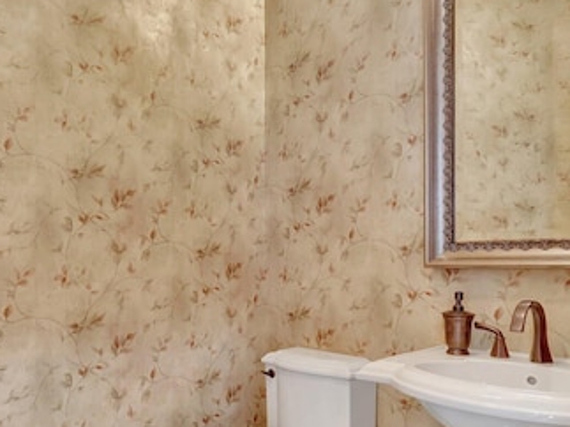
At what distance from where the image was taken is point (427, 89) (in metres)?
1.73

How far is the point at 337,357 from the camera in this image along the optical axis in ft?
6.05

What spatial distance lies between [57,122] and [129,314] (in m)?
0.67

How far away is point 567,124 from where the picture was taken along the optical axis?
152 centimetres

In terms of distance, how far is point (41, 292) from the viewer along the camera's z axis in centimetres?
156

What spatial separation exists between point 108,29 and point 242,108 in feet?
2.01

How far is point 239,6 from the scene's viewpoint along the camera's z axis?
2.25m

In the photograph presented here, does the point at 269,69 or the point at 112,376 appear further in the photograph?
the point at 269,69

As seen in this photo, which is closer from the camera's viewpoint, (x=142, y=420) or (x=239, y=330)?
(x=142, y=420)

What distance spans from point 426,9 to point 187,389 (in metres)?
1.50

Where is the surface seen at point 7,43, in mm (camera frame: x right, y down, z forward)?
(-817, -497, 1561)

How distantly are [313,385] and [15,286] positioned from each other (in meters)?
1.00

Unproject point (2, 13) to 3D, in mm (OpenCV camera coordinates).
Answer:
(-826, -579, 1556)

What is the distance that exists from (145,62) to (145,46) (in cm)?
6

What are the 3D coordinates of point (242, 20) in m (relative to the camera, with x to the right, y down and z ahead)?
(-0.18, -0.77, 2.26)

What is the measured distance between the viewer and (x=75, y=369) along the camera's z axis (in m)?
1.62

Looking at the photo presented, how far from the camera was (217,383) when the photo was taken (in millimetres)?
2024

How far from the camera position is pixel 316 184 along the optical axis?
2081 mm

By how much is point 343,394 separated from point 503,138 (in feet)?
2.98

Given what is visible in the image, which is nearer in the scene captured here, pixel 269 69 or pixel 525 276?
pixel 525 276

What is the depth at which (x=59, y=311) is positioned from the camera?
160 centimetres
